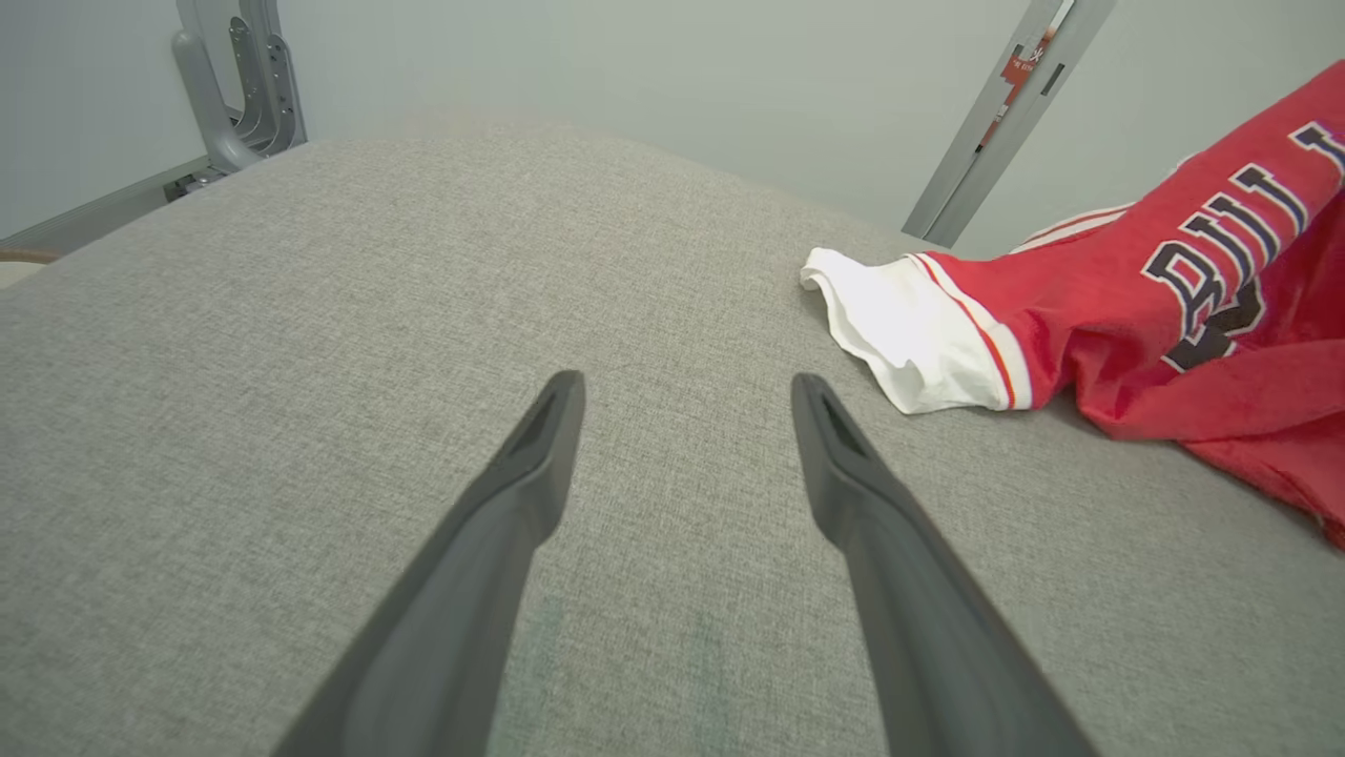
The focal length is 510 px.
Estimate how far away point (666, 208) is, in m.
0.329
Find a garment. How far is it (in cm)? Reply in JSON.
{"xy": [1164, 303], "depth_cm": 22.5}
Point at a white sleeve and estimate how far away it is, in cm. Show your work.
Pixel: (904, 327)
Edges: (831, 250), (973, 405)
Apparent span = sqrt((973 - 831)^2 + (405 - 250)^2) = 210 px
True span ≈ 10.7 cm
Distance from the camera = focal length * true span / apparent span = 510 * 10.7 / 210 = 26.0 cm
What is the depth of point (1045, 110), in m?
0.584
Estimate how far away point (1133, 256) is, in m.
0.240
